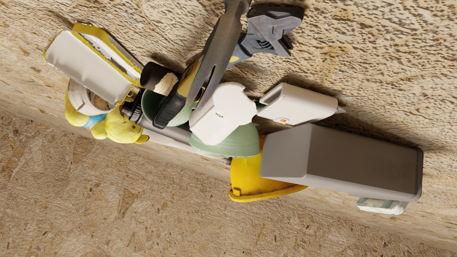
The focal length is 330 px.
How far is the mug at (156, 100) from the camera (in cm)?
66.3
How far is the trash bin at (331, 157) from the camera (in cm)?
61.1
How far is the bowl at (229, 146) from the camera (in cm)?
68.6
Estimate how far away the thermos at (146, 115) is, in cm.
76.6
